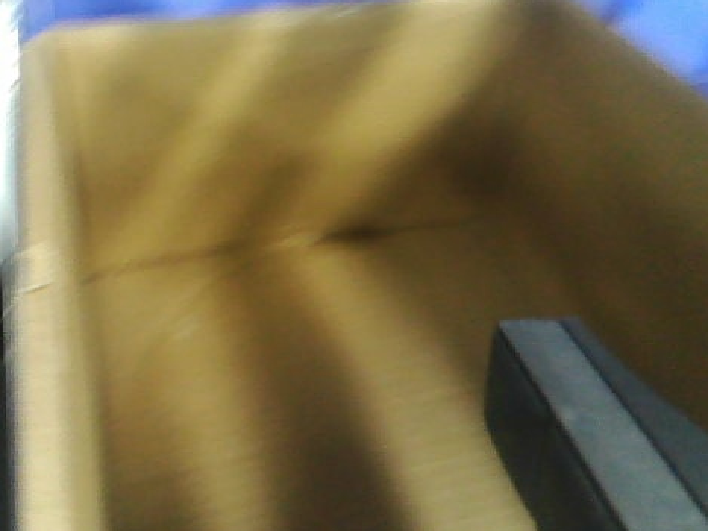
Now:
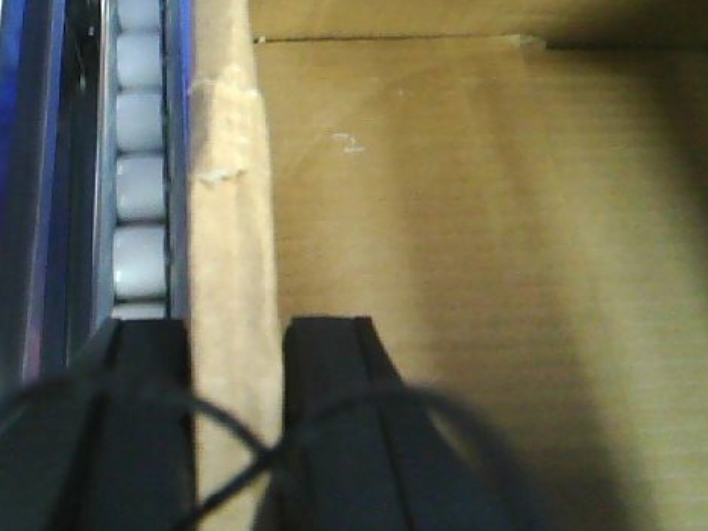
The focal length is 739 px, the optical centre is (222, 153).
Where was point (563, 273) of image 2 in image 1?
[363, 381]
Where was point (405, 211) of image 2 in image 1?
[248, 354]
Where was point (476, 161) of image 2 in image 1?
[294, 314]
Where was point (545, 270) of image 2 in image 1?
[350, 381]
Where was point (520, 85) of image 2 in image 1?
[319, 261]
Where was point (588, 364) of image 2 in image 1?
[389, 441]
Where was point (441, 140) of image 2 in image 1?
[269, 304]
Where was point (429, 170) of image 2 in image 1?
[262, 325]
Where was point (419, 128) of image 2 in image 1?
[253, 299]
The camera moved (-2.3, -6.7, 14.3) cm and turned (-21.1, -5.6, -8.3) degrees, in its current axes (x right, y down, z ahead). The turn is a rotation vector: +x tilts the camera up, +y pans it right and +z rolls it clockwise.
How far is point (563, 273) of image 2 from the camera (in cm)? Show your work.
Same point in image 1: (363, 381)
Lens distortion: small
With the camera's turn undone = (363, 381) rotated by (21.1, 5.6, 8.3) degrees = (417, 127)
Disparity in x = 417 - 563 = -146 px
Pixels from centre = 417 - 222 = 195 px
Depth = (focal length · move right - pixels from centre · move ahead) / disparity = (739 · (-2.3) - 195 · 14.3) / (-146) = (-1699.7 - 2788.5) / (-146) = -4488.2 / (-146) = 30.7 cm
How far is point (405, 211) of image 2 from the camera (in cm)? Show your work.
Same point in image 1: (248, 354)
Lens distortion: small
With the camera's turn undone = (248, 354) rotated by (21.1, 5.6, 8.3) degrees = (310, 85)
Disparity in y = 85 - 211 = -126 px
Pixels from centre = 85 - 153 = -68 px
Depth = (focal length · move down - pixels from centre · move ahead) / disparity = (739 · (-6.7) - (-68) · 14.3) / (-126) = (-4951.3 - (-972.4)) / (-126) = -3978.9 / (-126) = 31.6 cm
